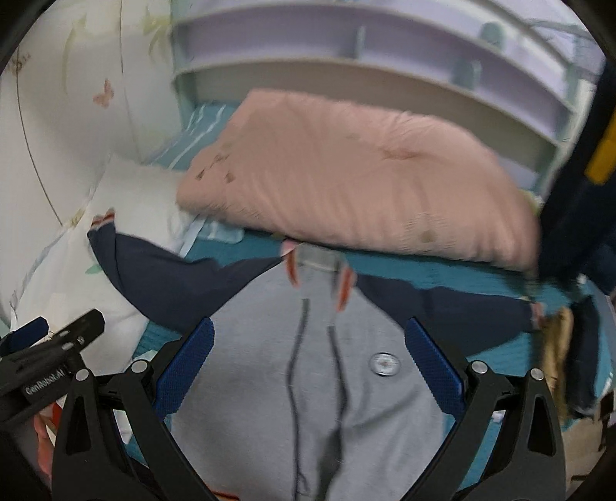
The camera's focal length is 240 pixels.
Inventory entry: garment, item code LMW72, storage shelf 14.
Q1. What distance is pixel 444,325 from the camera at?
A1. 41.1 cm

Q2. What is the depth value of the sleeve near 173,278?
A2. 41.5 cm

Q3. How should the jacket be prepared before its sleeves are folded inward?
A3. Lay it flat and smooth out wrinkles.

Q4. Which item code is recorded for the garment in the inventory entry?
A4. LMW72

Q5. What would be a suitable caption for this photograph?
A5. A jacket spread out on a bed.

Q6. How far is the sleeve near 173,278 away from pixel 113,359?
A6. 20.8 cm

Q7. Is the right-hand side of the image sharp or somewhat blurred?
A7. Somewhat blurred.

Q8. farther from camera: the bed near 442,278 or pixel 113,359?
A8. the bed near 442,278

